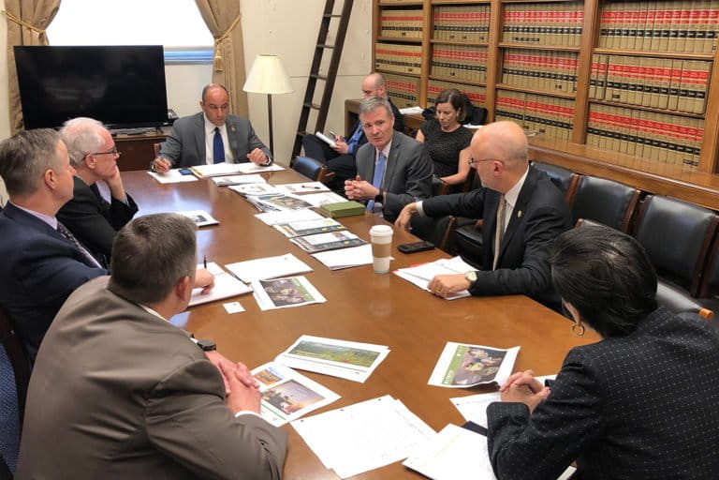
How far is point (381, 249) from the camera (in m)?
2.26
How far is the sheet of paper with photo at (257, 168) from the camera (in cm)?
406.8
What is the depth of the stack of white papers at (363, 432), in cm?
138.9
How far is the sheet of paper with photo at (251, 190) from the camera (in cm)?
348.2
